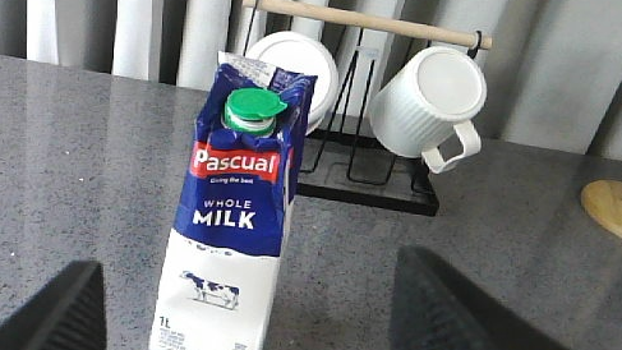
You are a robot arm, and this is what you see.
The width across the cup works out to 116 millimetres.
